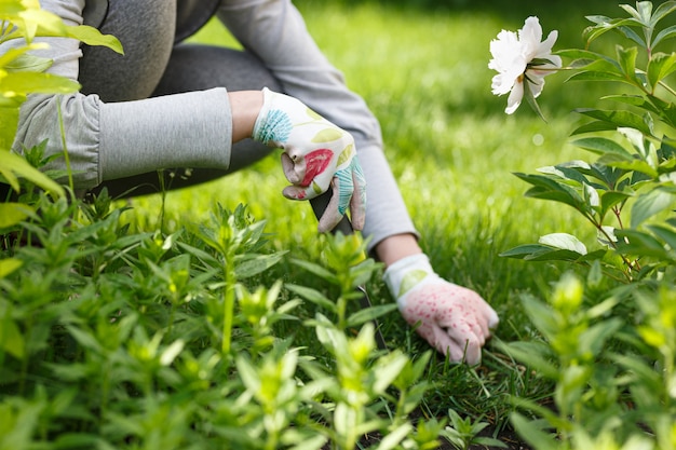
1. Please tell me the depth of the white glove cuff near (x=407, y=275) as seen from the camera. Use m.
1.62 m.
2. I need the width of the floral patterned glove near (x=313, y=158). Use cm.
10 cm.
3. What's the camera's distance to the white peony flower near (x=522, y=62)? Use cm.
130 cm.
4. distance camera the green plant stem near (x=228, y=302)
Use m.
1.15 m.
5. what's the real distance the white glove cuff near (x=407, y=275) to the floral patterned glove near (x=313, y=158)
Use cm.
29 cm.
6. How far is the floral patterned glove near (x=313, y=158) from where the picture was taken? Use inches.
55 in.
